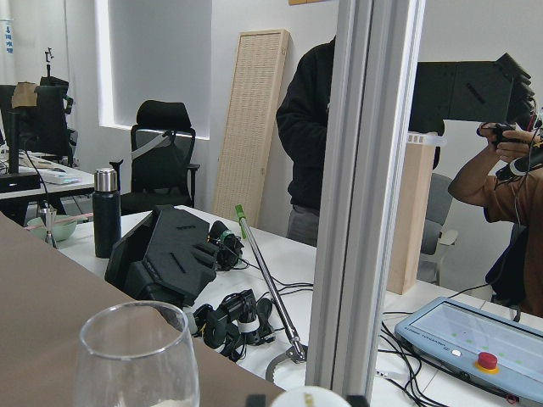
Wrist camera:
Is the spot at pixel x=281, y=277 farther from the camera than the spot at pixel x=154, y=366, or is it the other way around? The spot at pixel x=281, y=277.
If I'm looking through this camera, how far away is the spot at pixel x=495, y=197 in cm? 128.0 centimetres.
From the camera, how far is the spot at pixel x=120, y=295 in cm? 68.7 centimetres.
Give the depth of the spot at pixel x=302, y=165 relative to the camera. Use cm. 132.8 centimetres.
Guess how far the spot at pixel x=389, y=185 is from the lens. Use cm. 32.3 centimetres.
